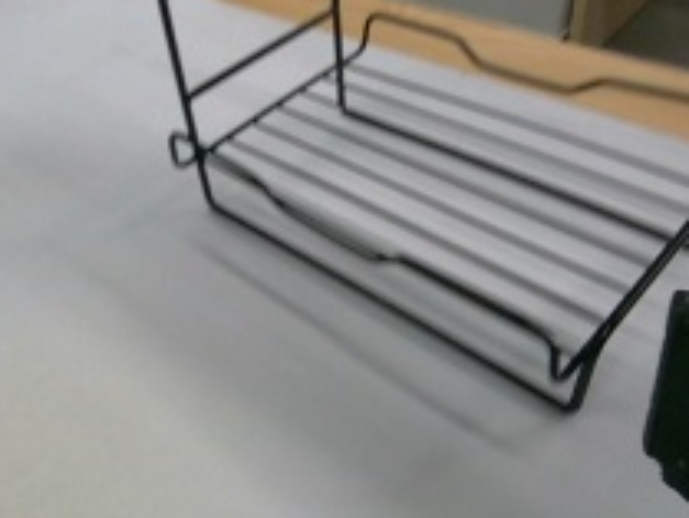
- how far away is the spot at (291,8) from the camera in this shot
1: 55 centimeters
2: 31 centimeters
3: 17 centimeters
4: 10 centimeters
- 1: 55 centimeters
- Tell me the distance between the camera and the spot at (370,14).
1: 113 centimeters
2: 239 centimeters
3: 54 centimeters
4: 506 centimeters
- 3: 54 centimeters
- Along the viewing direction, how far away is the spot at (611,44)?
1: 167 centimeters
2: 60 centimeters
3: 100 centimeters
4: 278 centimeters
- 1: 167 centimeters
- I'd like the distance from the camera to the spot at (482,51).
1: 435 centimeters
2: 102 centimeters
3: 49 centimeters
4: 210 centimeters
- 3: 49 centimeters
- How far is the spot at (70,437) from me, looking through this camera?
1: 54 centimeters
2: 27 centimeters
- 2: 27 centimeters
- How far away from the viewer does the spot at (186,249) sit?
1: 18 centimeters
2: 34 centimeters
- 2: 34 centimeters
